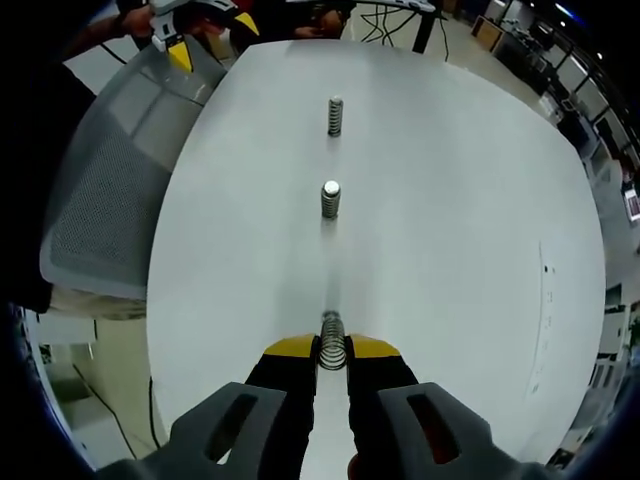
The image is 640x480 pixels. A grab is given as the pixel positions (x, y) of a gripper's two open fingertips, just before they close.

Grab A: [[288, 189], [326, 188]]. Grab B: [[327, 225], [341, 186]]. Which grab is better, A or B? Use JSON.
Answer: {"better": "B", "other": "finger_hits_object"}

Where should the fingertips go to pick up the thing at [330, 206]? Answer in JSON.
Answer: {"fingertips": [[310, 202], [350, 204]]}

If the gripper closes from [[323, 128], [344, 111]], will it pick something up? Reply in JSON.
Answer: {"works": true}

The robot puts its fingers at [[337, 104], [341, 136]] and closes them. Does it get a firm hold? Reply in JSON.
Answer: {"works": true}

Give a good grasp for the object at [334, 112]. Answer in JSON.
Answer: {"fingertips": [[321, 119], [348, 119]]}

